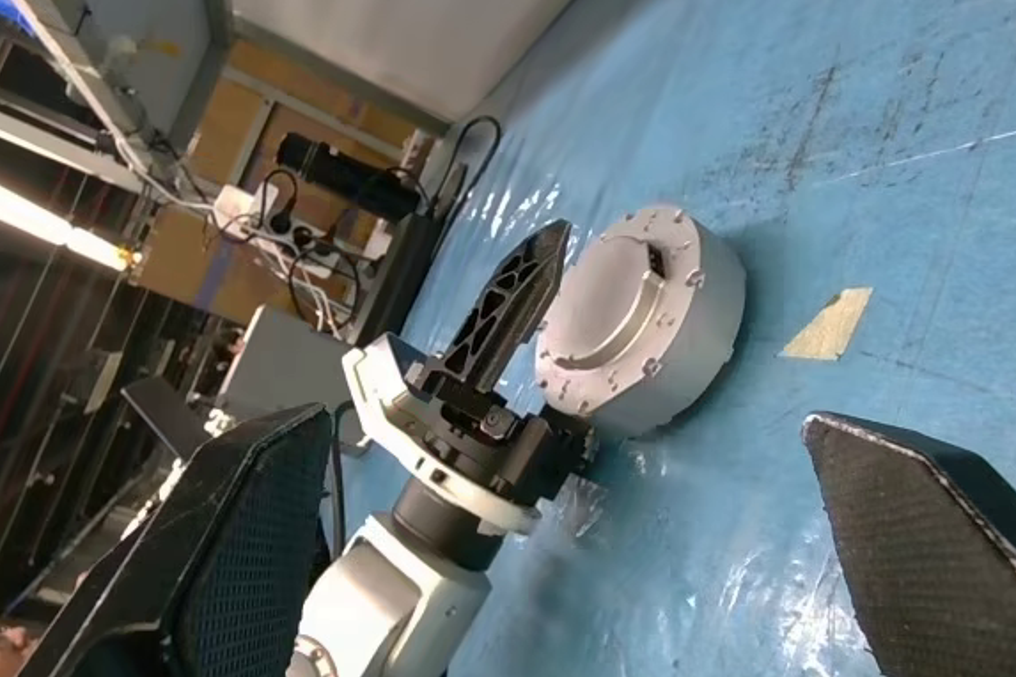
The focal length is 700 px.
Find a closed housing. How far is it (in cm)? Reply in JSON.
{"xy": [640, 325], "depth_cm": 25.3}
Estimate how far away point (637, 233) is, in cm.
28.2
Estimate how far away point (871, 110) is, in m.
0.24
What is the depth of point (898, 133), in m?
0.23
